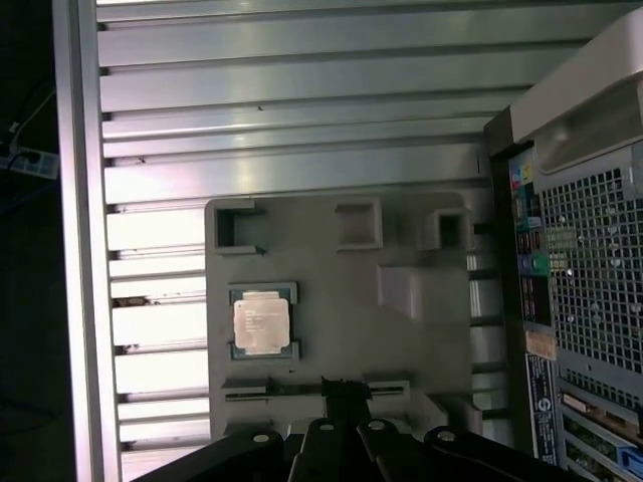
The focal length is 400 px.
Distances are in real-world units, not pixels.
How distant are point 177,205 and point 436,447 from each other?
292mm

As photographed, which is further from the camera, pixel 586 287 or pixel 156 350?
pixel 156 350

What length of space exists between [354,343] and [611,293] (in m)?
0.18

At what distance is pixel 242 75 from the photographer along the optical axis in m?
0.34

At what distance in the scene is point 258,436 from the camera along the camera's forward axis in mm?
108

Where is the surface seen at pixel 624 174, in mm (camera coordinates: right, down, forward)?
(161, -38, 208)

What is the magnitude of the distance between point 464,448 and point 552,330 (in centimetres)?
22.2

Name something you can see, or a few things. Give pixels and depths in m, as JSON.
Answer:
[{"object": "flat grey holder tray", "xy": [332, 265], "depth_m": 0.331}, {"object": "small square cpu", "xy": [261, 323], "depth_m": 0.313}, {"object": "ribbed silver table", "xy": [302, 89], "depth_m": 0.343}]

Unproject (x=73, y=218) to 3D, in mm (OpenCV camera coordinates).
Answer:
(-208, -24, 333)

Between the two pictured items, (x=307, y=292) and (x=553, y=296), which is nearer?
(x=553, y=296)

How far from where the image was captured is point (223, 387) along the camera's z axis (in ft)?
1.01

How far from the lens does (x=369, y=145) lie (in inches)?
13.53

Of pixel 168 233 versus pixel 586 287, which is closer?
pixel 586 287

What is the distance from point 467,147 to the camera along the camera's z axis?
1.129ft

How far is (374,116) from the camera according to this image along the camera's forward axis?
344 millimetres

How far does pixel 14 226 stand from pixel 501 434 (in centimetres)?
133.3

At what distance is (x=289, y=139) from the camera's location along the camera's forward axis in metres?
0.34

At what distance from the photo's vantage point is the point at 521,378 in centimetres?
32.2
